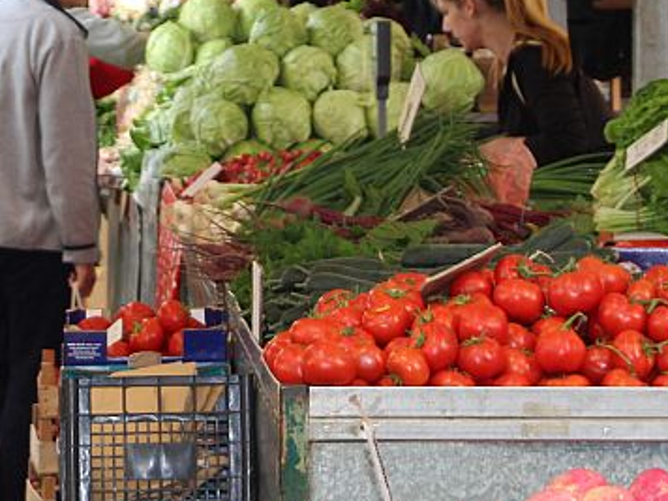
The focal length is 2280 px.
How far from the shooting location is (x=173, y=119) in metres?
7.89

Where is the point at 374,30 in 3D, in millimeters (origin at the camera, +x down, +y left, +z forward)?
(-696, -128, 7234)

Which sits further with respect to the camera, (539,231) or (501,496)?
(539,231)

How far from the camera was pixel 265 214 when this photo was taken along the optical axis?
5655 millimetres

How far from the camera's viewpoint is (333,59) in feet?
26.4

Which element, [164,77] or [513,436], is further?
[164,77]

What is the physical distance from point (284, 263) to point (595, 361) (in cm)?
114

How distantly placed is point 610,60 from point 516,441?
3709 mm

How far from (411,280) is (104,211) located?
5.93 metres

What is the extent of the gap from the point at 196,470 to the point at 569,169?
6.28ft

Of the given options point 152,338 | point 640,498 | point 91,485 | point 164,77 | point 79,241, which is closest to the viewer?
point 640,498

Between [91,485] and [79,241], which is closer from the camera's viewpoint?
[91,485]

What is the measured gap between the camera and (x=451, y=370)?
4.05 metres

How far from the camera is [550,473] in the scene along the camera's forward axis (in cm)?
388

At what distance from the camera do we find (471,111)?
304 inches

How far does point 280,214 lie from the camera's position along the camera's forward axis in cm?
564

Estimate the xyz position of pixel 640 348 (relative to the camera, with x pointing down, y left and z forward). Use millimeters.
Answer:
(170, -536, 4053)

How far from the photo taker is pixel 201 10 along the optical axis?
891 centimetres

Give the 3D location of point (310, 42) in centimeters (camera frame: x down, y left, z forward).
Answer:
(-75, 8, 822)

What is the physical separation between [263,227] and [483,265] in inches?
38.3

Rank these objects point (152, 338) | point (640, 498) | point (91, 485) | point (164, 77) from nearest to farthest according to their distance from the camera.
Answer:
point (640, 498)
point (91, 485)
point (152, 338)
point (164, 77)

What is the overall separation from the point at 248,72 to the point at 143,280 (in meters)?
0.87

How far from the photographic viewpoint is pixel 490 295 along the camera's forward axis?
172 inches
